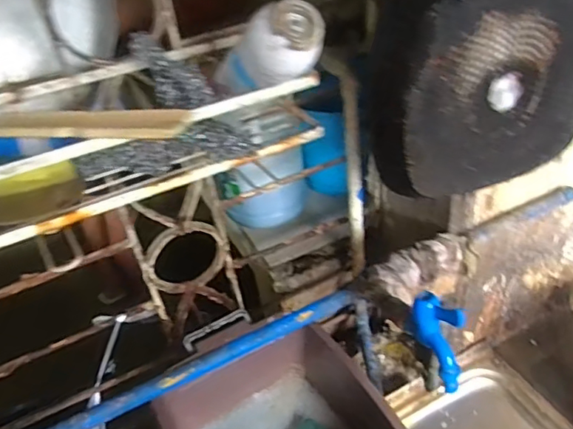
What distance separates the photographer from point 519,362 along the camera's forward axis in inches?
35.48

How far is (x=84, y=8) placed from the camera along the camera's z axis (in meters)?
0.63

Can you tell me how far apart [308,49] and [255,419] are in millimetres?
554

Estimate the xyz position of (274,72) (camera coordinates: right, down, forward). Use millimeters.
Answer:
(-9, -125, 497)

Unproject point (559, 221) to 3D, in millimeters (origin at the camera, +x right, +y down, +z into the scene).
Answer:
(427, 11, 829)

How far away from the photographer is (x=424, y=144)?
562 millimetres

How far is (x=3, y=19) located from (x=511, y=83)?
0.53 meters

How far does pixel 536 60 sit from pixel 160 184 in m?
0.39

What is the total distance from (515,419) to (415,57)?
60.5cm

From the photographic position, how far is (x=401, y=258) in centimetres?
68.6

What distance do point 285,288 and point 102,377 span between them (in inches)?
12.11

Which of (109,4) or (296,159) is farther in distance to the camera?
(296,159)

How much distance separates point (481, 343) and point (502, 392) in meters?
0.09

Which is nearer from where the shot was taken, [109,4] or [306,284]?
[109,4]

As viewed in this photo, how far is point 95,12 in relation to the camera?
0.63m

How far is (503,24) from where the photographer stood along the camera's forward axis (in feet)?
1.68

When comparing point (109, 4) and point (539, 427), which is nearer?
point (109, 4)

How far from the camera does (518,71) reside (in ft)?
1.80

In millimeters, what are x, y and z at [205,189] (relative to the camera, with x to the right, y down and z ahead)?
(-102, -31, 714)

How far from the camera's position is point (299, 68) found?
0.50 m

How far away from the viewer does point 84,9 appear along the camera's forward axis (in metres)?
0.63
